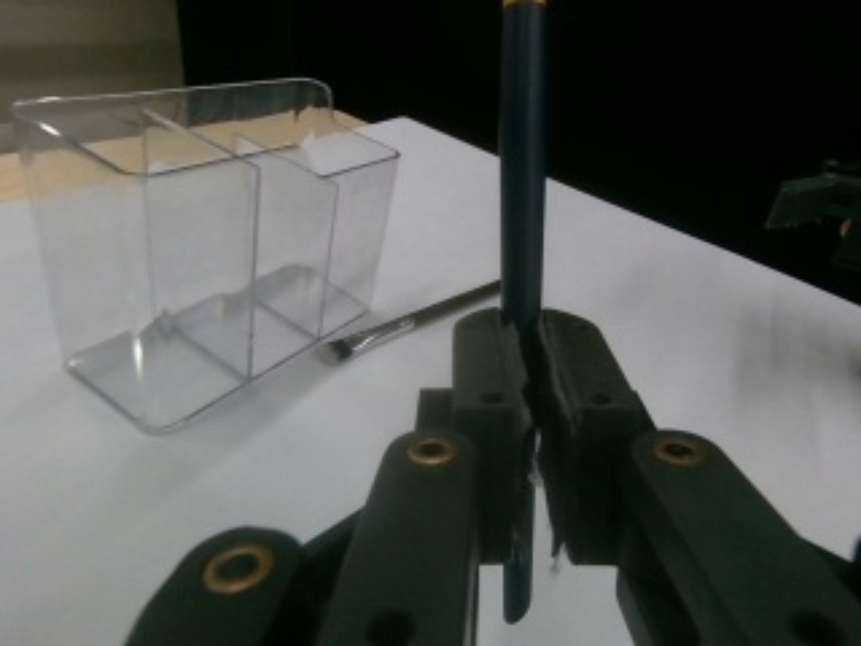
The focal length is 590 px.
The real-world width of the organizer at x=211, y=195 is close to 0.13m.
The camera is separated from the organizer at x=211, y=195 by 0.18m.
